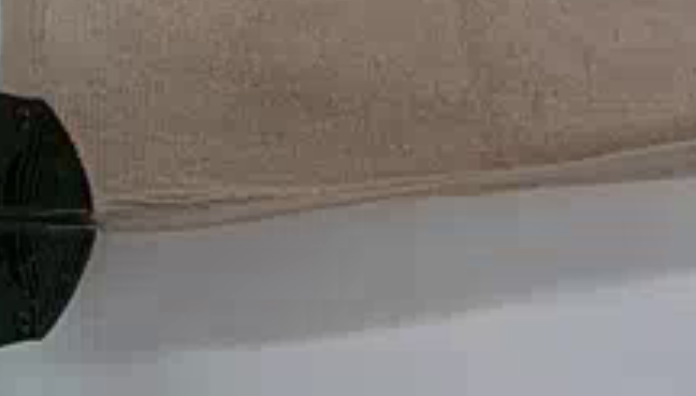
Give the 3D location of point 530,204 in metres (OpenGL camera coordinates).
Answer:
(0.086, -0.003, -0.332)

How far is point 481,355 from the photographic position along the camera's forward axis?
0.293 m

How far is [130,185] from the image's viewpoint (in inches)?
10.62

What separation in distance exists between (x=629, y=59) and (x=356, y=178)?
18.0 cm

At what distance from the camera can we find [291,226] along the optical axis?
29.0cm

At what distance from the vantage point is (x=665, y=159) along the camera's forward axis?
369mm

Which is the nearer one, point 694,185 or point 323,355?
point 323,355

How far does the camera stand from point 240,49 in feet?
1.005

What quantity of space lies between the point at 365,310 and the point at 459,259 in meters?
0.052

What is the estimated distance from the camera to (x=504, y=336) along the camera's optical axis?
0.300 m

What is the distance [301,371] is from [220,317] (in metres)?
0.038

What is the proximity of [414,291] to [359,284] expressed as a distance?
0.024 m

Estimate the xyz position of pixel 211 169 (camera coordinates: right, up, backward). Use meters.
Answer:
(-0.056, 0.012, -0.286)

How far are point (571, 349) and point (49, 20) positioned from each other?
0.860 feet

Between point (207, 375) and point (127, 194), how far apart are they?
0.076 meters

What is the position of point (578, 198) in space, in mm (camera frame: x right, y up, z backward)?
(112, 0, -343)

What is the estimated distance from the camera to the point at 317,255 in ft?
0.949

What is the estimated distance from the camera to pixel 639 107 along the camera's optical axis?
374 millimetres

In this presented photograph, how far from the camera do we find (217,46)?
303mm

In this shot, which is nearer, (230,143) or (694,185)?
(230,143)

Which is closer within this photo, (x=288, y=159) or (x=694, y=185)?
(x=288, y=159)
